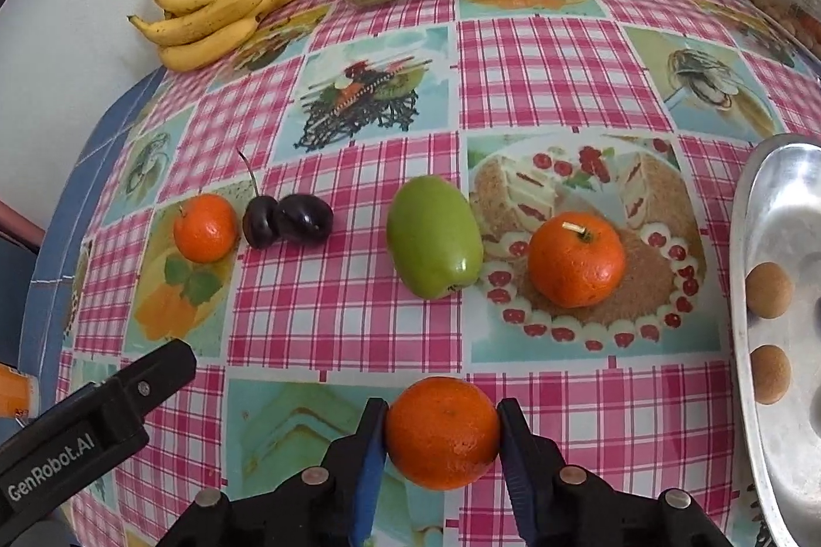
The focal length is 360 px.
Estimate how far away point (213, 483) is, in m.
0.148
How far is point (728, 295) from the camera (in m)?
0.126
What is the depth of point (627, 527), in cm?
6.4
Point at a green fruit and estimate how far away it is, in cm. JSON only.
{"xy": [435, 245], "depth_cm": 12.5}
